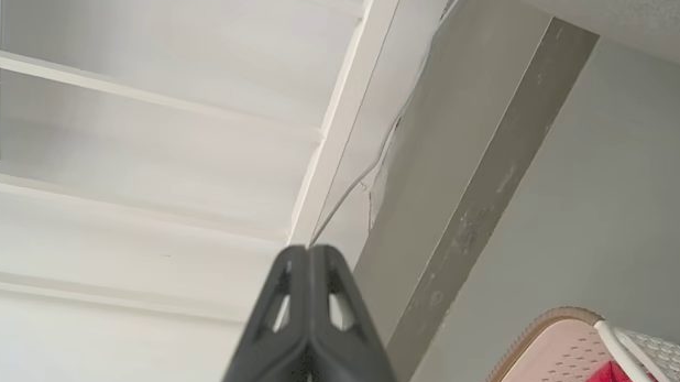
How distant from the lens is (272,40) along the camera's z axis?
1.024 meters

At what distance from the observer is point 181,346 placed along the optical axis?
997 mm

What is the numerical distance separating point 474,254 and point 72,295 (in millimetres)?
696

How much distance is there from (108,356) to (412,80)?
2.515 feet

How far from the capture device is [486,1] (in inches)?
33.05

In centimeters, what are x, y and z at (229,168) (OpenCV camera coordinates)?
(-22.6, -4.6, 110.7)

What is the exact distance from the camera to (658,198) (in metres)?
0.570

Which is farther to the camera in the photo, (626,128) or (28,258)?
(28,258)

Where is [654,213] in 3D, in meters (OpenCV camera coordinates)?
(0.319, 0.023, 0.570)

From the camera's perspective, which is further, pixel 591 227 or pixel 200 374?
pixel 200 374

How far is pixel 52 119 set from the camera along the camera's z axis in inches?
39.28

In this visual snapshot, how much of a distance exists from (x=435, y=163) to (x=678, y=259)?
15.82 inches

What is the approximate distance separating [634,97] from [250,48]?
2.147ft

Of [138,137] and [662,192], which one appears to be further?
[138,137]

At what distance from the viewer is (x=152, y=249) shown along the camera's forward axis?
102.4 cm

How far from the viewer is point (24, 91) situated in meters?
0.965

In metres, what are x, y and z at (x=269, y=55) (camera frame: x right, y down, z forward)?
(-0.134, -0.259, 1.037)

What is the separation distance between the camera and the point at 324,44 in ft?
3.370

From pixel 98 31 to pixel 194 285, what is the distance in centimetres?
50.7

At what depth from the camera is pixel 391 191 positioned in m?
1.034

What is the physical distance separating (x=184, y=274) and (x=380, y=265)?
38.1 centimetres
